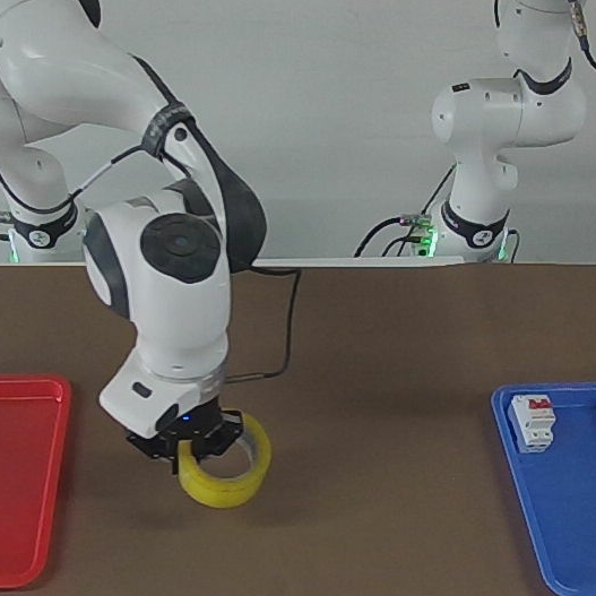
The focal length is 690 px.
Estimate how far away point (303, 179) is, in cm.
185.6
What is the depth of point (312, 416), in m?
1.057
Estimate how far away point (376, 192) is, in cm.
191.1
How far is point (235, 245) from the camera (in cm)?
67.4
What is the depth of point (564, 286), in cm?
121.6
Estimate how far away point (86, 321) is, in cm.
116.8
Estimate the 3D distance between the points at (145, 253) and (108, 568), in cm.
49.7
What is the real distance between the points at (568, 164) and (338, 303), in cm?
105.4
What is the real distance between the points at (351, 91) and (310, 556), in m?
1.206
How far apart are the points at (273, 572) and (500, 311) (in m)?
0.604
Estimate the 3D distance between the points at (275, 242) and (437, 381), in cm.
105.5
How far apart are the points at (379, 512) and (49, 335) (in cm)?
60.4
